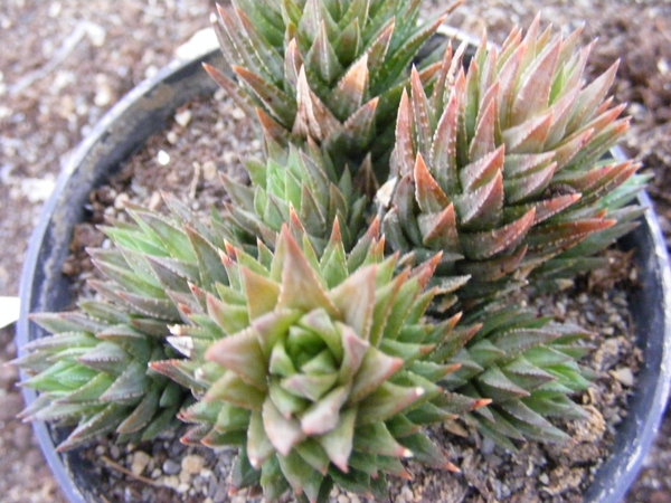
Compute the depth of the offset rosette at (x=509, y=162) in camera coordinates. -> around 18.0 cm
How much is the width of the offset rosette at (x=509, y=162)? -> around 4.9 cm
